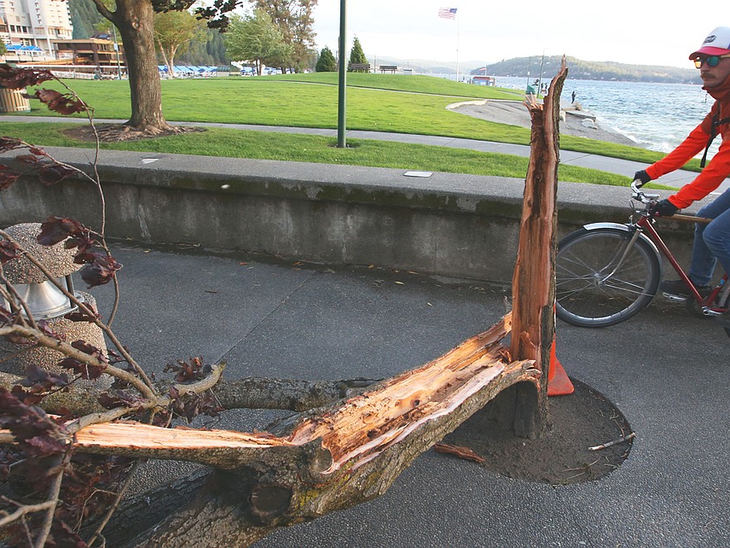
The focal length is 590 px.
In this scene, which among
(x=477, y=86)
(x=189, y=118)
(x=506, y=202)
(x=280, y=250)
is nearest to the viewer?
(x=506, y=202)

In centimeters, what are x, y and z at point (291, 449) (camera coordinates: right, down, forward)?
(-26, 63, 214)

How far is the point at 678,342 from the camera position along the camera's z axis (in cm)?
452

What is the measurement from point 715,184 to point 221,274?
169 inches

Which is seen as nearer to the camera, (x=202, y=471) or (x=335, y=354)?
(x=202, y=471)

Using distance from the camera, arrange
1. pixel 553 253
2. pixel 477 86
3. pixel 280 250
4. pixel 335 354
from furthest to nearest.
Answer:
pixel 477 86
pixel 280 250
pixel 335 354
pixel 553 253

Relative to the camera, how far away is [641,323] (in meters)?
4.89

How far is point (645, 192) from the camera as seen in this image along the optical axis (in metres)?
5.34

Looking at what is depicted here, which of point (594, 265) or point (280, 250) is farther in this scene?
point (280, 250)

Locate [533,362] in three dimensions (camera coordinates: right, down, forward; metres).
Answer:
(0.93, 0.48, 3.21)

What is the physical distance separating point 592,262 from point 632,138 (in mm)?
25212

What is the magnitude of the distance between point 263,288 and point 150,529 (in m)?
3.49

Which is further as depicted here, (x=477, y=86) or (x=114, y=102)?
(x=477, y=86)

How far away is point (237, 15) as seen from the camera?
7115 cm

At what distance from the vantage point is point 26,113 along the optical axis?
48.3 feet

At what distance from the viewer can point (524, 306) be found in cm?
328

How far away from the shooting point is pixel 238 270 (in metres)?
5.98

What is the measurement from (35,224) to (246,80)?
31.9 metres

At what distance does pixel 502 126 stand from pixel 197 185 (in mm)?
11583

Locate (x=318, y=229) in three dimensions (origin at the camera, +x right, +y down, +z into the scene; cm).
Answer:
(-47, -46, 606)

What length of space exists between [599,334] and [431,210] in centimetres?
189

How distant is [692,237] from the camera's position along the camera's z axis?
486 centimetres

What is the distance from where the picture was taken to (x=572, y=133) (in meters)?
22.1
